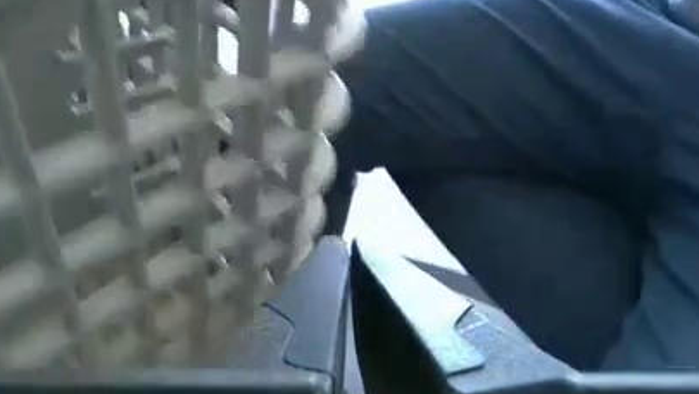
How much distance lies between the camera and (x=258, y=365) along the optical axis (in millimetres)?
61

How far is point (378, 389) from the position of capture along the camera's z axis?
0.079 meters

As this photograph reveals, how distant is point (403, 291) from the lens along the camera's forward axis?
83 mm

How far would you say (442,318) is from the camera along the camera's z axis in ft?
0.245

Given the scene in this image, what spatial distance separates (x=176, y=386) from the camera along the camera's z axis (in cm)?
3.4

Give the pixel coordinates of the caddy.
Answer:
(75,185)

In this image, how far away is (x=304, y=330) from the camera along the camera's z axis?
0.069 metres

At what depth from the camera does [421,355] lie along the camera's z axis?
0.067m

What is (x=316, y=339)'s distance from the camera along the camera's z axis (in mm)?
68
